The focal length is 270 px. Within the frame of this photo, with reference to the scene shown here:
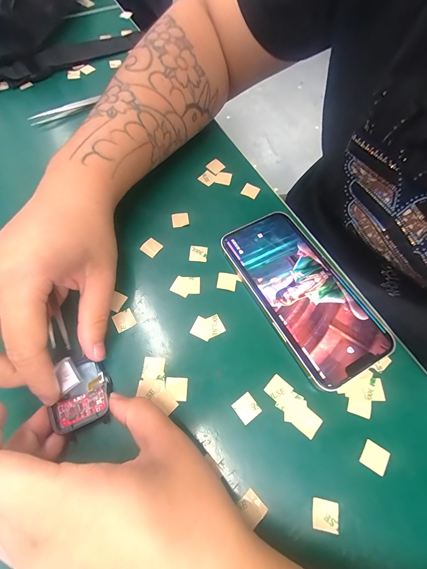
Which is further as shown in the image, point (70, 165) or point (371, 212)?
point (371, 212)

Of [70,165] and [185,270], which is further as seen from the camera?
[185,270]

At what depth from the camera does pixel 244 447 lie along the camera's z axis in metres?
0.18

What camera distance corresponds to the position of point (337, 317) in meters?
0.21

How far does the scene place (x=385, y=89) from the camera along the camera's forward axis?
17.8cm

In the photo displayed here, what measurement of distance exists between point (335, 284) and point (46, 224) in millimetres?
211

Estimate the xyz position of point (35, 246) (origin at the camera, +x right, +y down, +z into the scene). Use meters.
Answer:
(-0.098, -0.021, 0.145)

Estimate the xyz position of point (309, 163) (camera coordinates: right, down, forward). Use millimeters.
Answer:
(473, -601, 1369)

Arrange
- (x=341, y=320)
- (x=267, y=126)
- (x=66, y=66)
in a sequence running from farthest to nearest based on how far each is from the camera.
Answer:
(x=267, y=126)
(x=66, y=66)
(x=341, y=320)

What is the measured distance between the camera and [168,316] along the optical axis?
212 millimetres

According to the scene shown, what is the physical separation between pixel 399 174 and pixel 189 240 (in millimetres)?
166

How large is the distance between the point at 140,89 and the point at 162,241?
12.4 cm

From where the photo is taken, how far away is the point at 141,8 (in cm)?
79.6

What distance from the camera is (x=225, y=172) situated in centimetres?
27.9

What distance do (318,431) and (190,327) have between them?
0.366 feet

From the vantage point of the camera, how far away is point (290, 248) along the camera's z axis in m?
0.24

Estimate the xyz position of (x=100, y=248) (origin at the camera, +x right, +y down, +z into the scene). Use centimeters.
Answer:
(-7.5, -2.4, 17.6)

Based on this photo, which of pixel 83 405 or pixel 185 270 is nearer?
pixel 83 405

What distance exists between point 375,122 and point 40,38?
431mm

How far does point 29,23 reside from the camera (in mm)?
319

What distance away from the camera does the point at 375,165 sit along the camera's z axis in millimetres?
211

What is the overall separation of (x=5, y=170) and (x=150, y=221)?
0.896 feet

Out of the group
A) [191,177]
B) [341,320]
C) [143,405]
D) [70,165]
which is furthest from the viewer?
[191,177]
